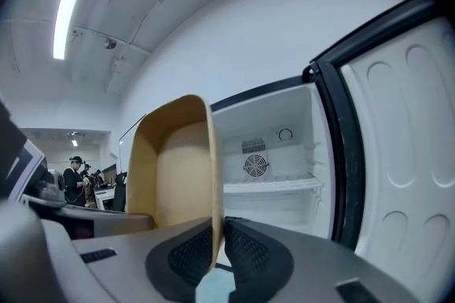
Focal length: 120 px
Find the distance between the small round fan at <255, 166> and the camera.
Looks like 42.7 centimetres.

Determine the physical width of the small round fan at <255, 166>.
About 8.2 centimetres across.

